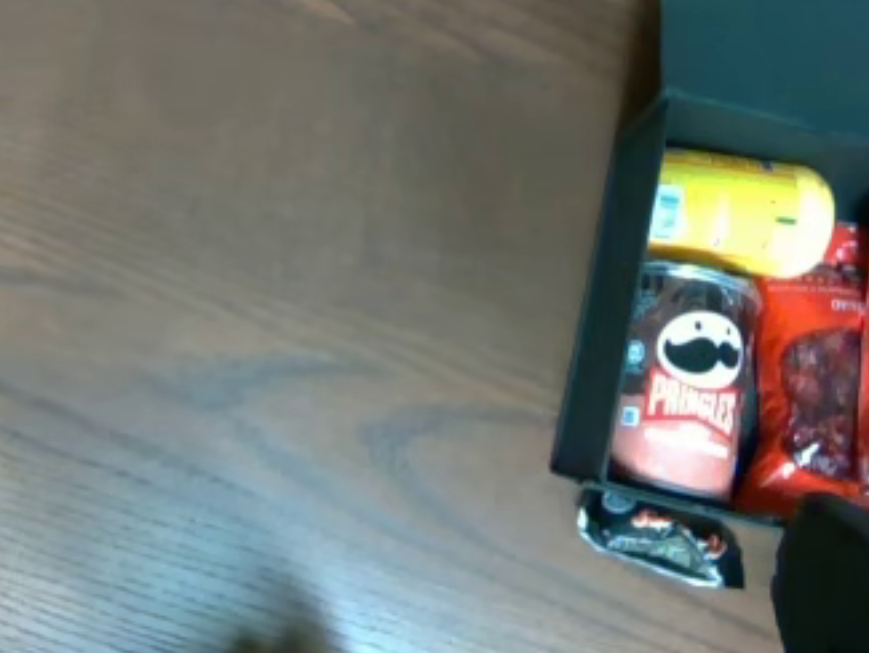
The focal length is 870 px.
Reading the photo left to right like a line of English text, do you come to the dark packet @ (672, 544) after or before the photo's centre?
after
On which side of the dark packet @ (672, 544), right or left as the camera sees it, should a brace go so it doesn't tip when the gripper pulls it sideways?
left
